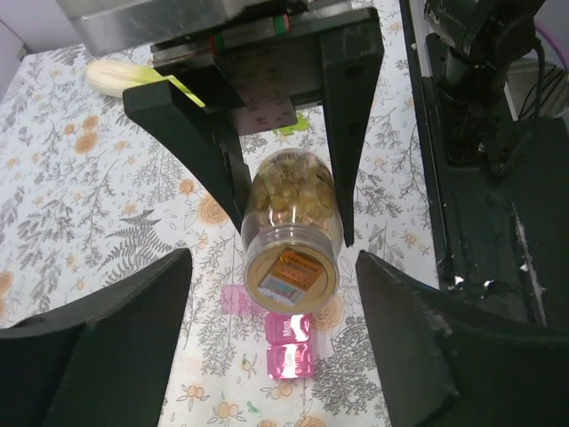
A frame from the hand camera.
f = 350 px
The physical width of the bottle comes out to 5.1 cm.
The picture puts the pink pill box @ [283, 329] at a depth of 31.1 cm.
